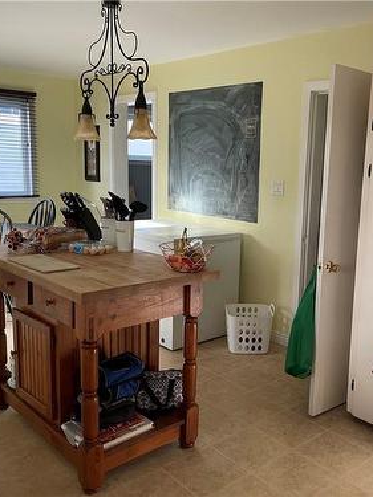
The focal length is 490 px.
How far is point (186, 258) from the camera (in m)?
2.203
